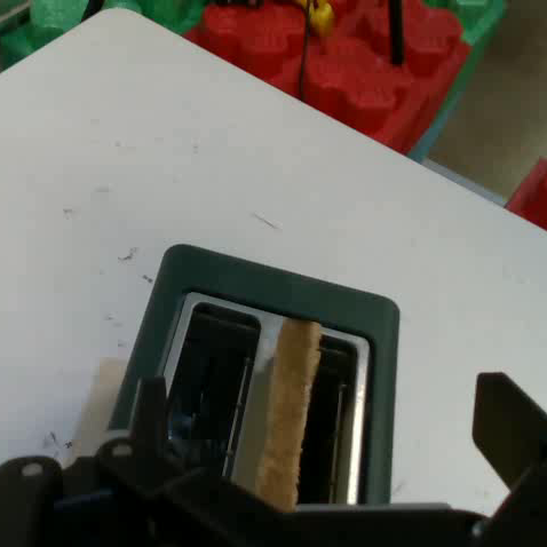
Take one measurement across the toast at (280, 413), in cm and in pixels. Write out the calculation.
True span: about 1.4 cm
Edge pixels: (266, 411), (306, 417)
Apparent span = sqrt((306 - 266)^2 + (417 - 411)^2) = 40 px
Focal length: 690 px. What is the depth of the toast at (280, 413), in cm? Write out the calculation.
Depth = focal length * true span / apparent span = 690 * 1.4 / 40 = 24.1 cm
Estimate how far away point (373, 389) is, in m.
0.32
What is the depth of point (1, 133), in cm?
62.1
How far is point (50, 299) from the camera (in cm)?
51.8
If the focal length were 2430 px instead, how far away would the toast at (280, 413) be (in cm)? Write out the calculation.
Depth = focal length * true span / apparent span = 2430 * 1.4 / 40 = 85.0 cm
